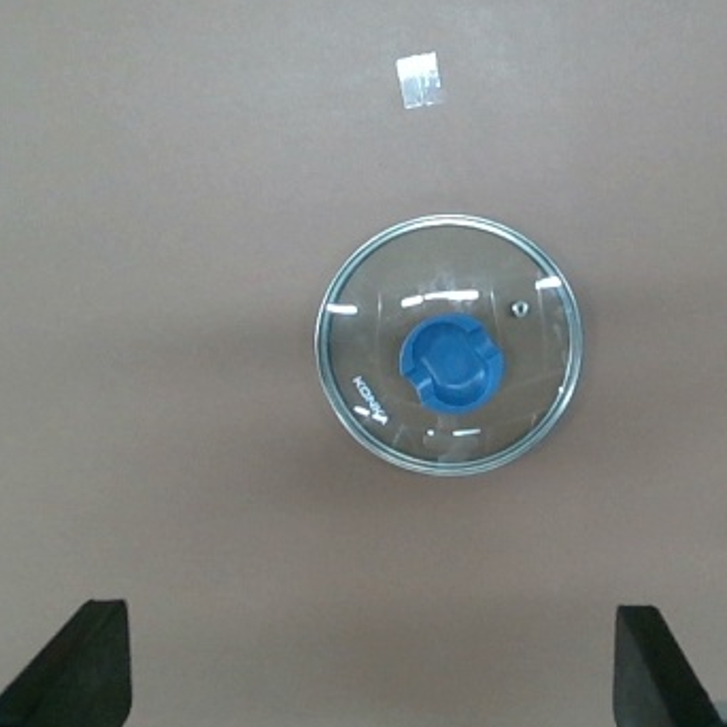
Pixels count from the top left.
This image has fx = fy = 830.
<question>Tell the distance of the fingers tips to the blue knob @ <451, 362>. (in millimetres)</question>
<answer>326</answer>
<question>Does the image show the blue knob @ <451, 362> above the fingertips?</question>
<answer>yes</answer>
